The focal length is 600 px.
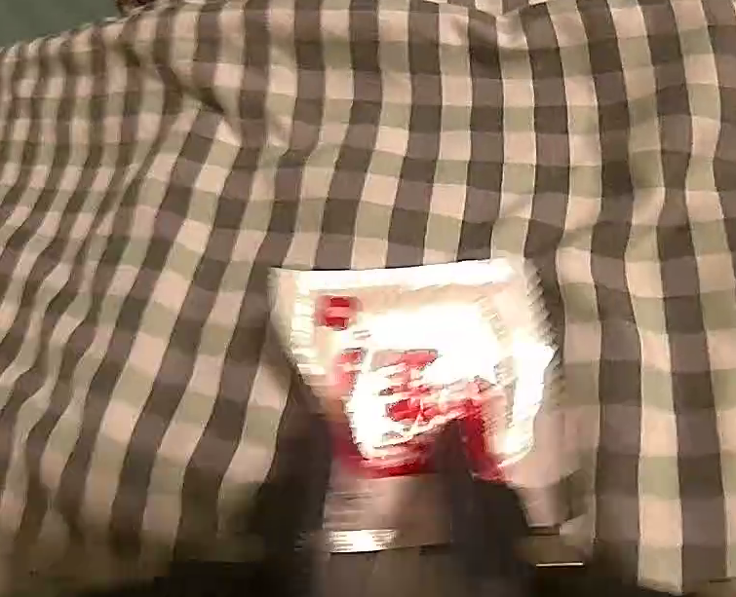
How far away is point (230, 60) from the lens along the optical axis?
0.18m

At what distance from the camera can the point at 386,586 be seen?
0.11 metres

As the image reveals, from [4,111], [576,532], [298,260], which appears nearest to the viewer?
[576,532]

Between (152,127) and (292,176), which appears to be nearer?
(292,176)

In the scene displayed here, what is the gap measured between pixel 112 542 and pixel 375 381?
77mm

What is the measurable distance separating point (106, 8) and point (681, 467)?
1305 millimetres

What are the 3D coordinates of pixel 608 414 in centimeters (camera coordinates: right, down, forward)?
(5.0, 2.5, 11.7)

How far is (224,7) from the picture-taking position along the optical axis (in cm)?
19.0

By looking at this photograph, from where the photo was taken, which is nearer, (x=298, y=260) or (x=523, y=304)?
(x=523, y=304)

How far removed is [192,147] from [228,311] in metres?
0.06

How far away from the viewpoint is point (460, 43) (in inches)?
6.55

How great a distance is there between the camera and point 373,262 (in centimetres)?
14.8

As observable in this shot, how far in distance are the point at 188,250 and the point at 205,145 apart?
0.124 ft

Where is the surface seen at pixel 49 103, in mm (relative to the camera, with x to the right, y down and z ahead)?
(-131, -78, 211)

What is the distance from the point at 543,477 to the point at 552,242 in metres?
0.06

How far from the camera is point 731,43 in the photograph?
0.458 ft

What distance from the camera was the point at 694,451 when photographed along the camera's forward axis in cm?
10.8

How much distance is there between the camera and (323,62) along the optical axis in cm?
17.7

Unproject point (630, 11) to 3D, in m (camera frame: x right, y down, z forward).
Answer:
(0.078, -0.086, 0.153)

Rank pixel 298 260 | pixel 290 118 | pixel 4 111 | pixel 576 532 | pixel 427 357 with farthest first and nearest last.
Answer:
pixel 4 111
pixel 290 118
pixel 298 260
pixel 427 357
pixel 576 532

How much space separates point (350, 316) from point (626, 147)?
0.09 meters

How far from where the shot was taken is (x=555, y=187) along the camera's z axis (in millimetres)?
148

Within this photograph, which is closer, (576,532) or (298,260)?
(576,532)
